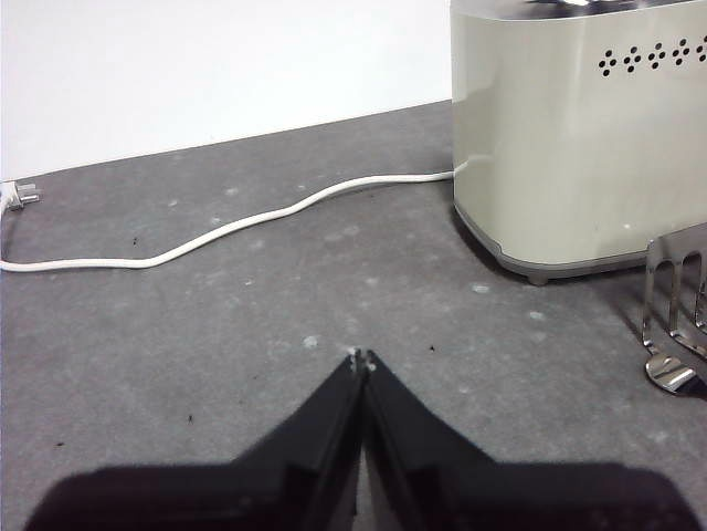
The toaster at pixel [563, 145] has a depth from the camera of 0.28 m.
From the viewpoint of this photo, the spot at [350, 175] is 0.56 m away.
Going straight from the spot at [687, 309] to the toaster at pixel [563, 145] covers 0.13 m.
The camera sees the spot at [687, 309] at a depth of 0.31 m.
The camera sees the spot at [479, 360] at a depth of 0.29 m.
